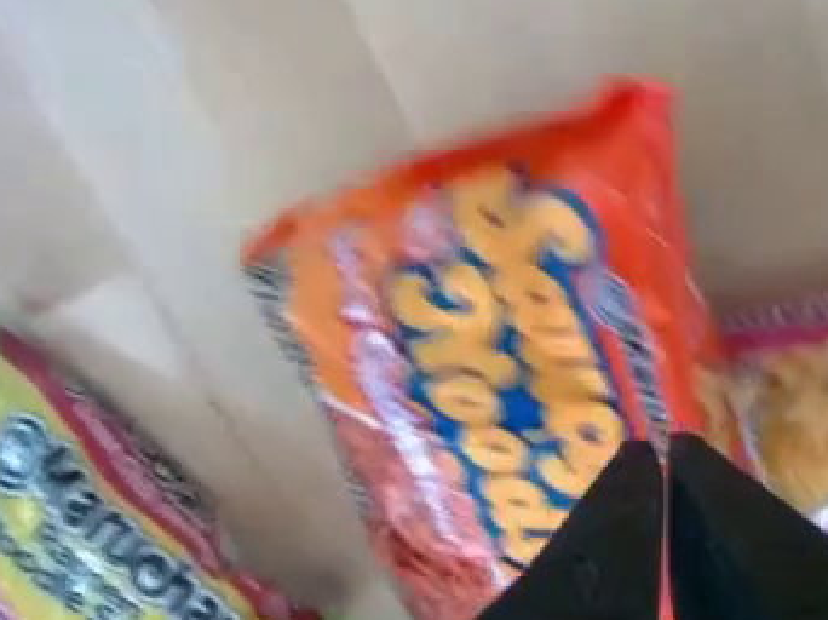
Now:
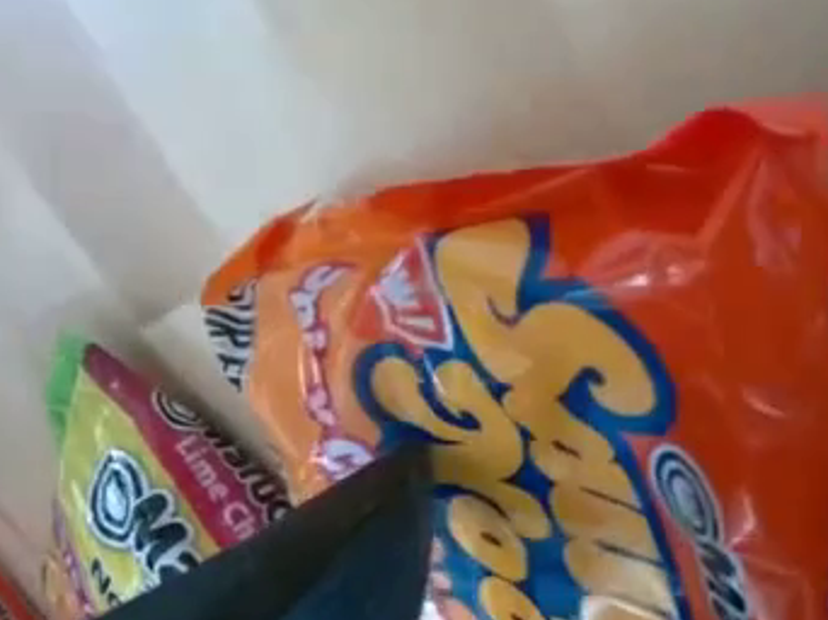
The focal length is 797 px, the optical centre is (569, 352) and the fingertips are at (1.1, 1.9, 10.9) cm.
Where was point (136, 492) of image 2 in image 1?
[40, 445]
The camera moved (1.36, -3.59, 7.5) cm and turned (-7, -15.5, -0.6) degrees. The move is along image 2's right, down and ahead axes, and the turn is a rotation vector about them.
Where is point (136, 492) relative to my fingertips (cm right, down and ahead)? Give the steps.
In image 1: (40, 445)
Lens distortion: small
Corrected for the turn = (40, 445) rotated by (7, 15.5, 0.6) degrees = (311, 337)
Parallax in x = 311 - 136 = 175 px
Pixels from centre = 311 - 569 = -258 px
Depth = (focal length × move right - pixels from centre × move ahead) / parallax = (797 × 1.36 - (-258) × 7.5) / 175 = (1083.92 - (-1935)) / 175 = 3018.92 / 175 = 17.3 cm
Right of the camera = (x - centre x) × depth / focal length = (136 - 569) × 17.3 / 797 = -9.4 cm
Down from the camera = (y - centre y) × depth / focal length = (492 - 352) × 17.3 / 797 = 3.0 cm
Offset = (right, down, depth) - fingertips = (-9.4, 3.0, 17.3) - (1.1, 1.9, 10.9) = (-10.5, 1.1, 6.4) cm
Between the fingers? no
